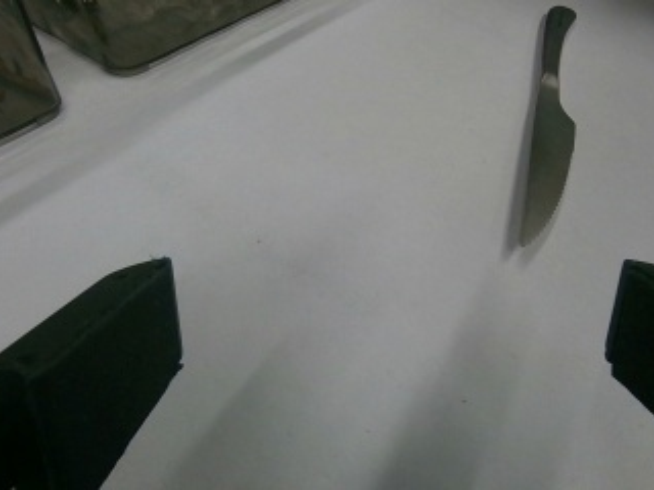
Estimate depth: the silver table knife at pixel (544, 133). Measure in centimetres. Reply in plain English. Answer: 20.4 centimetres from the camera.
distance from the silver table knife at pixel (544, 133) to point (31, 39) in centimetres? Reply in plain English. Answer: About 20.9 centimetres.
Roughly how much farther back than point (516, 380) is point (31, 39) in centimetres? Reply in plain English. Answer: By about 2.4 centimetres.
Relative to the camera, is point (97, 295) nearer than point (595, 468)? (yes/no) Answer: yes
